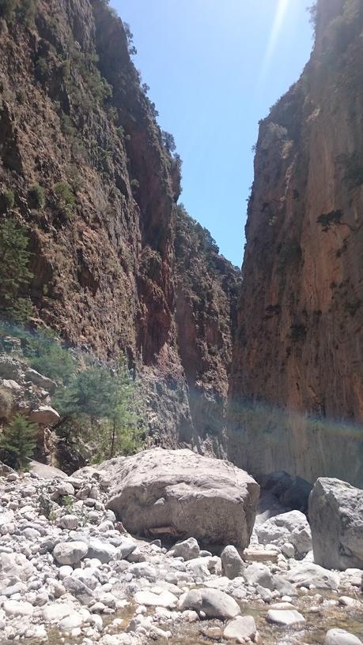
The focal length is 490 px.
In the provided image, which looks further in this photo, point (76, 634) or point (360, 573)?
point (360, 573)

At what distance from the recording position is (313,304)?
922 inches

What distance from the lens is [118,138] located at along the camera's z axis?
4291 cm

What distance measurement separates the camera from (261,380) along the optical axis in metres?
33.2

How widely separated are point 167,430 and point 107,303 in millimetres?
14351

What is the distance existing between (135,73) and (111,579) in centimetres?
5197

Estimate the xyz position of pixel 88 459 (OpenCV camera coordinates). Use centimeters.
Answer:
(-259, 382, 1348)

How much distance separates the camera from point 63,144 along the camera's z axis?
3048cm

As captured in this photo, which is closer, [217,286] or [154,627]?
[154,627]

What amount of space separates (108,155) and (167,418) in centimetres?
2224

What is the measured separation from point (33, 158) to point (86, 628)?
2618 cm

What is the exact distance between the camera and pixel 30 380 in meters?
13.1

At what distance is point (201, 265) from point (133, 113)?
24.0 meters

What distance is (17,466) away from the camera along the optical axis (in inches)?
344

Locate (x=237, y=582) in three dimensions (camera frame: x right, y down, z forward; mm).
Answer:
(571, 2644, 4930)

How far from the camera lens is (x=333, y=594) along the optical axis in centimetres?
493

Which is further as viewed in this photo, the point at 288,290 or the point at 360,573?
the point at 288,290

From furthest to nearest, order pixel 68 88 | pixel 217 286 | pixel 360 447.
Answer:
pixel 217 286 > pixel 68 88 > pixel 360 447

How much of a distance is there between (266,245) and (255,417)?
13.9 metres

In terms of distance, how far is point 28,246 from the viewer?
2362 cm

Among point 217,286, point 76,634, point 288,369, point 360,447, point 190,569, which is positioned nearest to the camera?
point 76,634

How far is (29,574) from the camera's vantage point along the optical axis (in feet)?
14.4

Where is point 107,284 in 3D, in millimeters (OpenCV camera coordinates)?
(-4961, -2533, 32375)
